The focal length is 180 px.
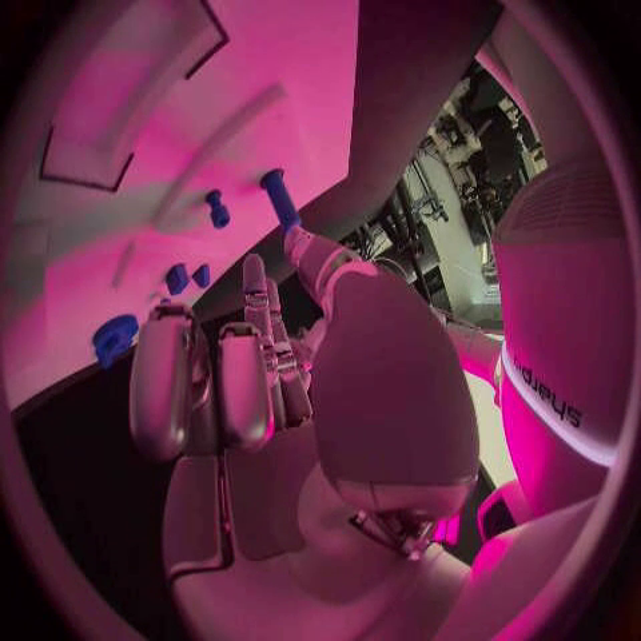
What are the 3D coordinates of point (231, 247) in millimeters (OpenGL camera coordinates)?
(-104, 72, -201)

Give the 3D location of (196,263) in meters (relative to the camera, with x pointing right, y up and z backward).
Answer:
(-0.130, 0.050, -0.168)

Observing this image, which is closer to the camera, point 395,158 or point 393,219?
point 395,158

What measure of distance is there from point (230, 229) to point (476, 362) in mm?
564

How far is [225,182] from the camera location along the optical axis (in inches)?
4.05

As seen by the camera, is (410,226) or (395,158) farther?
(410,226)

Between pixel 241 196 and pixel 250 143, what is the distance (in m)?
0.047

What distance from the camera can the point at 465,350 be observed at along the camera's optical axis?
1.229ft

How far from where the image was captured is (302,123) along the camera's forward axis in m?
0.100

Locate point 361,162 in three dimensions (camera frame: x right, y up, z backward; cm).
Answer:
(6.1, 16.9, -20.1)

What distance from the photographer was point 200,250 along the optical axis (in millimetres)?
155

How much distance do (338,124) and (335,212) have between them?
234 mm

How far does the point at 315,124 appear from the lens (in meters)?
0.108

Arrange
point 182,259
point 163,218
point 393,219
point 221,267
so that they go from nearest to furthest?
point 163,218
point 182,259
point 221,267
point 393,219

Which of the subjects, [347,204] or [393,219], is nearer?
[347,204]

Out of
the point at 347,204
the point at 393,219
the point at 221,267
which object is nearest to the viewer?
the point at 221,267

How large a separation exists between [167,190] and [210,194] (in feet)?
0.103

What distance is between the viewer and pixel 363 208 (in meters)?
0.437

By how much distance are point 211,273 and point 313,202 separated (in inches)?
6.48

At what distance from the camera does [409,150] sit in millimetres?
224

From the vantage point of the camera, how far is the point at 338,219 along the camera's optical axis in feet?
1.312

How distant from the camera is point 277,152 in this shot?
0.110 m
